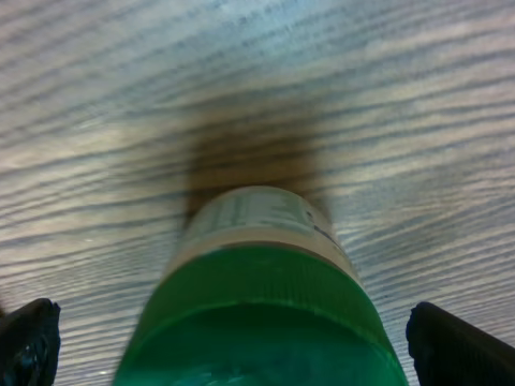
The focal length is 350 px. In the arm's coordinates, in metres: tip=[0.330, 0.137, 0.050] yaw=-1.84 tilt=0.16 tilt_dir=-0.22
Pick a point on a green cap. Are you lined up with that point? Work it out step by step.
Green cap: at (262, 312)
Going straight down, the gripper lands at: (243, 235)
Error right in the image ≈ 0.004 m
Error up in the image ≈ 0.019 m (as if seen from straight overhead; perspective puts the point's pixel below the landing spot)
Image right, in the arm's axes = (cos(yaw), sin(yaw)) = (cos(-1.84), sin(-1.84)) = (-0.266, -0.964)
Image up, in the arm's axes = (-sin(yaw), cos(yaw)) = (0.964, -0.266)
Move = error right × image right + error up × image up = 0.004 × (-0.266, -0.964) + 0.019 × (0.964, -0.266) = (0.017, -0.009) m
New position = tip + move = (0.330, 0.137) + (0.017, -0.009) = (0.347, 0.128) m
Length of the move = √(0.017² + (-0.009)²) = 0.019 m
Lined up (within 0.02 m)? 0.019 < 0.02, so yes
